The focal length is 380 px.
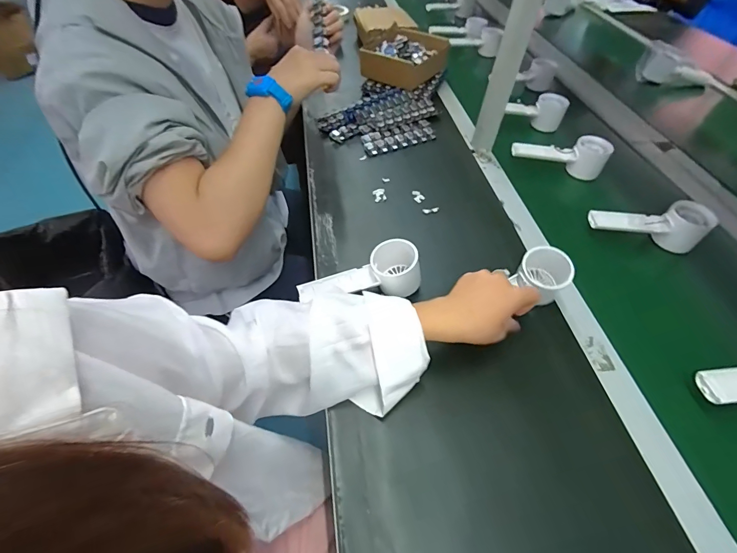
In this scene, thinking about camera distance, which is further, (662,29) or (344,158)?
(662,29)

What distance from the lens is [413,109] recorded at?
764 millimetres

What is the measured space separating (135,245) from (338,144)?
15.48 inches

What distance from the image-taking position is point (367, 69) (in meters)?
0.83

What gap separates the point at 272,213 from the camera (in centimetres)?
70.8

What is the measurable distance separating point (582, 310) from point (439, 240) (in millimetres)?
209

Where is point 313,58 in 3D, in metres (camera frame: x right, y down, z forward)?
(-0.077, -0.307, 0.534)

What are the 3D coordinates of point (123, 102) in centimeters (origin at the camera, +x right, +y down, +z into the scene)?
(-27.0, -19.1, 41.7)

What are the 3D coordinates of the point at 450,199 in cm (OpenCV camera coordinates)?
(13.1, -12.3, 60.7)

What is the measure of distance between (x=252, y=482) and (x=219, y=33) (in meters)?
0.69

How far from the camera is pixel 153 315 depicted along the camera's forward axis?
267 millimetres

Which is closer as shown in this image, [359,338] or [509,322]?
[359,338]

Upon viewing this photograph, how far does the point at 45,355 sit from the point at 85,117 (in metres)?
0.34

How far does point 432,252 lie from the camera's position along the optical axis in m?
0.56

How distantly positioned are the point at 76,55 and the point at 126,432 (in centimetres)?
41.5

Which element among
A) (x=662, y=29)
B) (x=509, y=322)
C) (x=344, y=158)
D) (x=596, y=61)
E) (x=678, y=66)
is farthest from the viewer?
(x=596, y=61)

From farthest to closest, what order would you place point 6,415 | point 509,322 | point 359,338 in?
point 509,322 → point 359,338 → point 6,415

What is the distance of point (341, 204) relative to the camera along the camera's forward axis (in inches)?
23.53

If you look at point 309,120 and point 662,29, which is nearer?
point 309,120

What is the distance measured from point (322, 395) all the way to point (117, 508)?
235 millimetres

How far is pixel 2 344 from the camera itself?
15.6cm

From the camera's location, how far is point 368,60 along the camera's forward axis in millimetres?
812

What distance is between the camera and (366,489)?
352 millimetres
